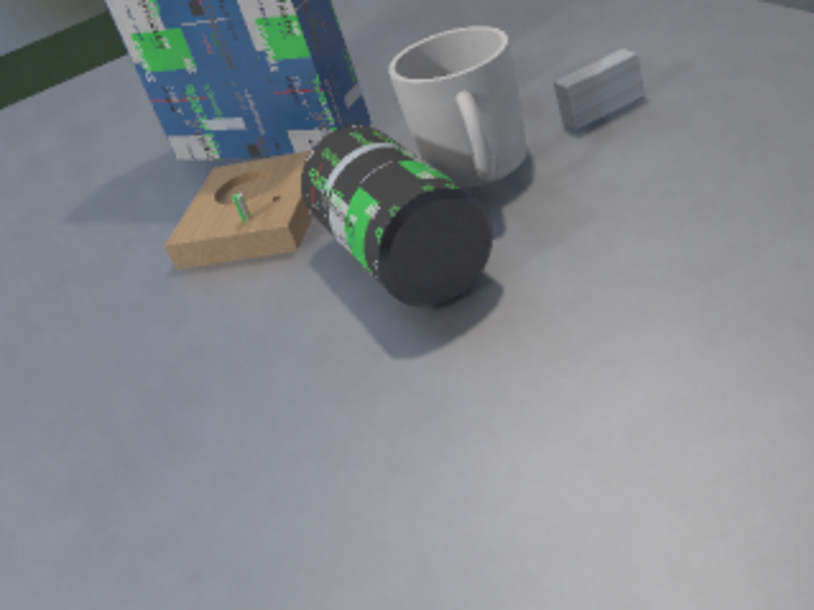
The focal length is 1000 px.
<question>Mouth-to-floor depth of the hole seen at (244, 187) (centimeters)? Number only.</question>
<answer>0.6</answer>
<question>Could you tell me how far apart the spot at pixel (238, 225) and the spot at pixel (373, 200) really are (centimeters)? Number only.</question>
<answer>14.3</answer>
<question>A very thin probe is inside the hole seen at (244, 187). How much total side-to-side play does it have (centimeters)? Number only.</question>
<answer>4.3</answer>
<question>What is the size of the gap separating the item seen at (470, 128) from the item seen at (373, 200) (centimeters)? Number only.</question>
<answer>1.7</answer>
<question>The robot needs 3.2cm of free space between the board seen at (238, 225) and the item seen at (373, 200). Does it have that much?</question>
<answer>No.</answer>
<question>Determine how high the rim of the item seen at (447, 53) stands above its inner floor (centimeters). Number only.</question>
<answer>7.2</answer>
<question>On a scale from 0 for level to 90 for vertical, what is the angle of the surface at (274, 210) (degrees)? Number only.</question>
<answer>1</answer>
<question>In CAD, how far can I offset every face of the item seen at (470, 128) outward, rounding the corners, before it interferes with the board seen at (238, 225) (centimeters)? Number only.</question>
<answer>7.2</answer>
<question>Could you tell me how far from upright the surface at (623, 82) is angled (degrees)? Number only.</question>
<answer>0</answer>
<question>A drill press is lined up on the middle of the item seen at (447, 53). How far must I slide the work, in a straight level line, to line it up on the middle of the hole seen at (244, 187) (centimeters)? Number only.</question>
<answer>15.6</answer>
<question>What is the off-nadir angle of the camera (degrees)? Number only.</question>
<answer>56</answer>
